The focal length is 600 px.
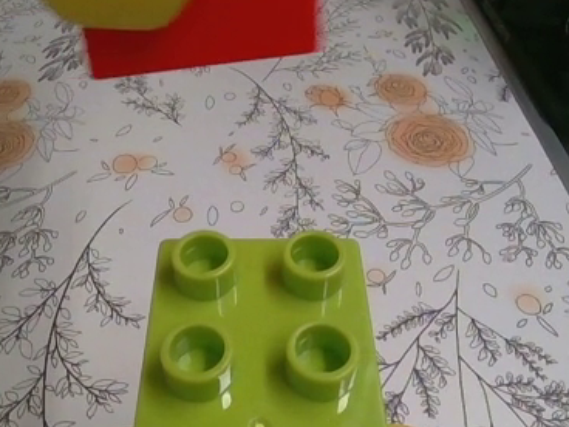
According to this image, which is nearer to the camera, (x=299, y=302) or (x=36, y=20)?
(x=299, y=302)

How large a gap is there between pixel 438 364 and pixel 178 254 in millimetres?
140

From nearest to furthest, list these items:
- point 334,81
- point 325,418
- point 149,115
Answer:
point 325,418 → point 149,115 → point 334,81

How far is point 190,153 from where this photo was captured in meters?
0.273

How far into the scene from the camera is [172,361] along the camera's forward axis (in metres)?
0.075

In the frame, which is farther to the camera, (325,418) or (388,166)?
(388,166)

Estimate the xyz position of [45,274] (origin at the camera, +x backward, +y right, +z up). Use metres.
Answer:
(-0.221, -0.090, -0.023)

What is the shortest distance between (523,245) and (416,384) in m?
0.080

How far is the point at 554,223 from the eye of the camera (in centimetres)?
25.0

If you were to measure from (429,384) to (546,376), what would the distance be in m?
0.039

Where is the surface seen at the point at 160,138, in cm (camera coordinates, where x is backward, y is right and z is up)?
(-28.0, -5.8, 3.5)

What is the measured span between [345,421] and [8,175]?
0.756ft

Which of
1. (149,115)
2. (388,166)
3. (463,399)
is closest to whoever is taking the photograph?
(463,399)

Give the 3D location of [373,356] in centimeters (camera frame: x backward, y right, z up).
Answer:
(-8.0, 1.2, -1.9)

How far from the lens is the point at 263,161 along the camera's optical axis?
0.271 m

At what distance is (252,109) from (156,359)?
0.761 ft

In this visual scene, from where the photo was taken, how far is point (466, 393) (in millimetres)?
194

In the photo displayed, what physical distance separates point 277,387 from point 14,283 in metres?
0.173

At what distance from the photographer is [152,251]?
231 mm

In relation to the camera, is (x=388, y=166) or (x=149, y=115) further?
(x=149, y=115)

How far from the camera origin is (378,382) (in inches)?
3.01

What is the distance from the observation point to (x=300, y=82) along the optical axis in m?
0.316

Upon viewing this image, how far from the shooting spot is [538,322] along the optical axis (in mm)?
215
